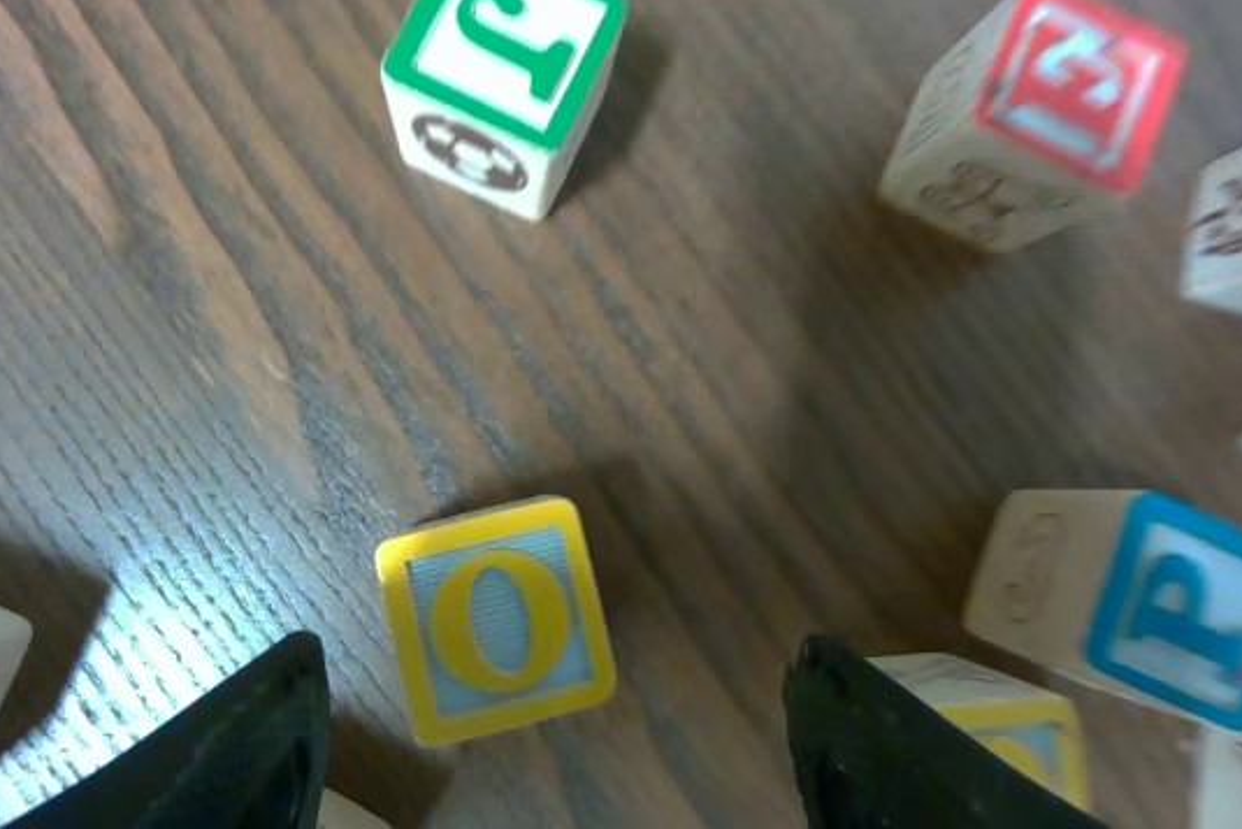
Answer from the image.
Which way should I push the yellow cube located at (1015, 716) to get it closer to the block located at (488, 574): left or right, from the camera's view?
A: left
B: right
A
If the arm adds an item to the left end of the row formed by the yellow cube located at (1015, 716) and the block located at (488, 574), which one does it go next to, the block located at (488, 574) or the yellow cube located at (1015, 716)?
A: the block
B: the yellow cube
A
